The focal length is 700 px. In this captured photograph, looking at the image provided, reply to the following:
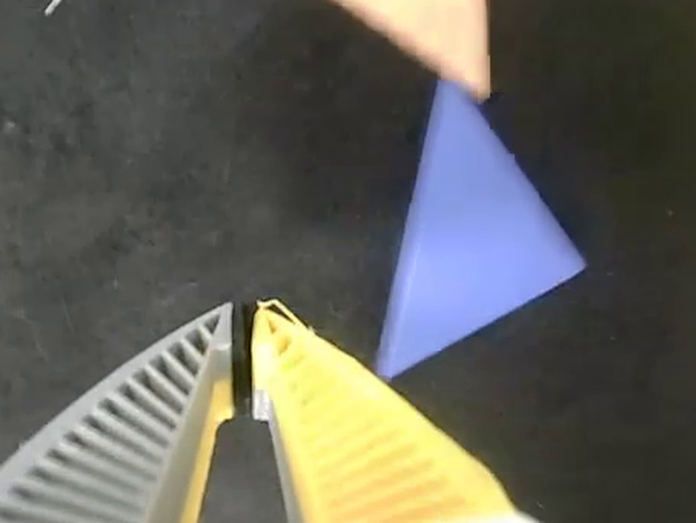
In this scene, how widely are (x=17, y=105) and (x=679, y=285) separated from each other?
0.136 metres

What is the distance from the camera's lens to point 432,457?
95 millimetres

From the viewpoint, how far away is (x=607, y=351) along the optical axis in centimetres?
16.3

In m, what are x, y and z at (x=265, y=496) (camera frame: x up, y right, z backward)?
(-0.059, -0.021, -0.179)

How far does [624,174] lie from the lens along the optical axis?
0.138m

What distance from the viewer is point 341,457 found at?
0.094m

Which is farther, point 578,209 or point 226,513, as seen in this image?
point 226,513

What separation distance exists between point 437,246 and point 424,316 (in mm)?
17

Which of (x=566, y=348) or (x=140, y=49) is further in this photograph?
(x=566, y=348)

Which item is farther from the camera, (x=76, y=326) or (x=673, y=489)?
(x=673, y=489)

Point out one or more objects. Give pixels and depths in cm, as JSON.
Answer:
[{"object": "dark blue triangle", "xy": [470, 236], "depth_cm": 14.3}]

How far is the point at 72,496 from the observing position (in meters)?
0.082

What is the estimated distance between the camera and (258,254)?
0.461ft

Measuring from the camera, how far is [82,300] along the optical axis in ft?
0.469

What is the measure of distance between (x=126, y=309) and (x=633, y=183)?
4.10 inches

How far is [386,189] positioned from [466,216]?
0.67 inches

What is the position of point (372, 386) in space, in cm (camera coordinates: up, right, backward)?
(-1.9, 0.4, -10.9)

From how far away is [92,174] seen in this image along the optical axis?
12.8 cm
